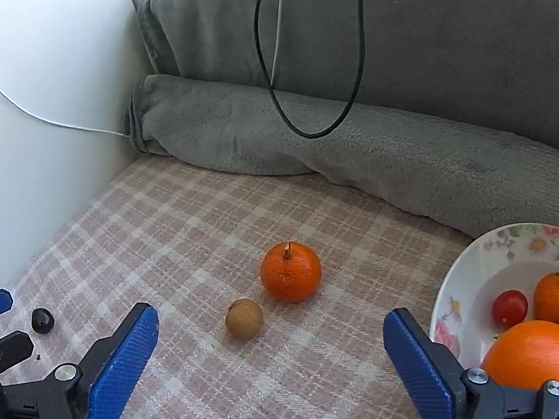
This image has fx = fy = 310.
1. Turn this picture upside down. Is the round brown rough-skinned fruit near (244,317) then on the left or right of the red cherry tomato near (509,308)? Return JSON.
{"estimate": "right"}
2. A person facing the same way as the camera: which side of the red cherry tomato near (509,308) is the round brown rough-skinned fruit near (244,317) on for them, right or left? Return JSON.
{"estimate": "left"}
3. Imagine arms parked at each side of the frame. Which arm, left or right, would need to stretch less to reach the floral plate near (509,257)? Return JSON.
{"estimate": "right"}
